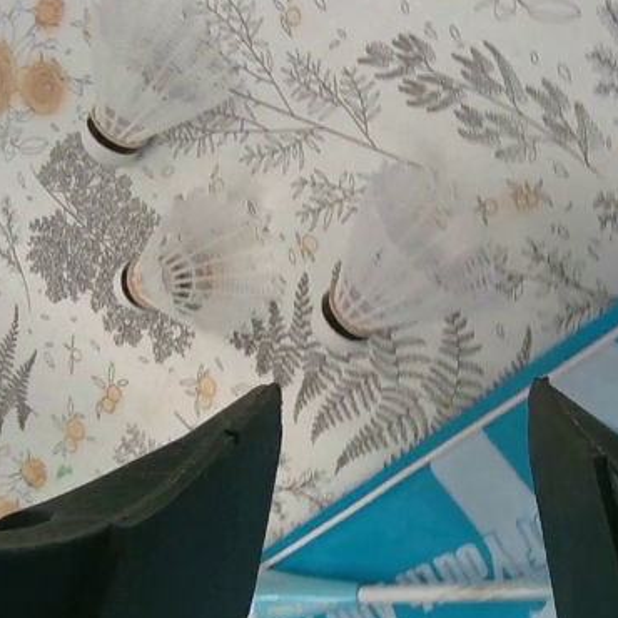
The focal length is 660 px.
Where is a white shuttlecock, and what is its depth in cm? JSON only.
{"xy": [162, 72], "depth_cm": 31.1}
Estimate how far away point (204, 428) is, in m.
0.115
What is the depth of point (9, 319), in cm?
36.7
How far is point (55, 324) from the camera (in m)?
0.355
